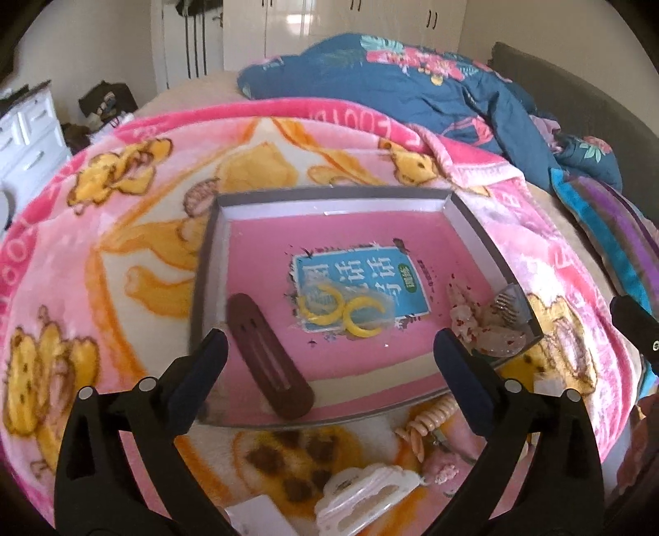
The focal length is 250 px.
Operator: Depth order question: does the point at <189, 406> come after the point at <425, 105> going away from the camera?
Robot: nope
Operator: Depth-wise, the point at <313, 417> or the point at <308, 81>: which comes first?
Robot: the point at <313, 417>
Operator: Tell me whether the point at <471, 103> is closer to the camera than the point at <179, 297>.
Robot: nope
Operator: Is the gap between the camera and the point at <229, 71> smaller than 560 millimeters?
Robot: nope
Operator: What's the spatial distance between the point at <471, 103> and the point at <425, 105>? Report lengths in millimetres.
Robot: ~143 millimeters
